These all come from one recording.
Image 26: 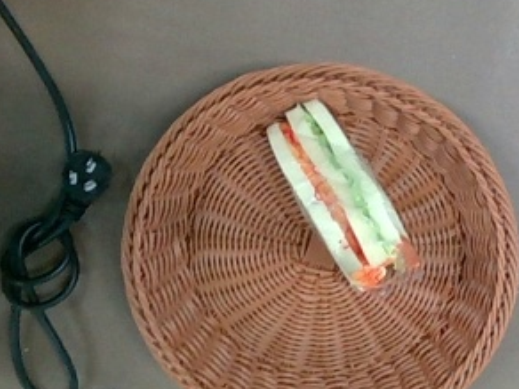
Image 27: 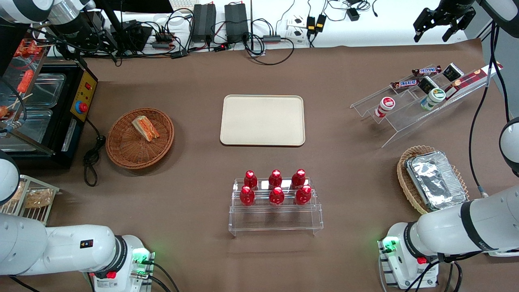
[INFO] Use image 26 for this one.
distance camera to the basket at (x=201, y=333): 575 millimeters.
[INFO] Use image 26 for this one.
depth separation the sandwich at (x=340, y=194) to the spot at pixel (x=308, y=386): 115 millimeters.
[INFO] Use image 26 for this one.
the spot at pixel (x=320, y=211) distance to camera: 460 millimeters.
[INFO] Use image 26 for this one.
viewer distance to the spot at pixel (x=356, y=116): 526 millimeters.
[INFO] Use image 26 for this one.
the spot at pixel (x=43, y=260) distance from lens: 611 millimeters.
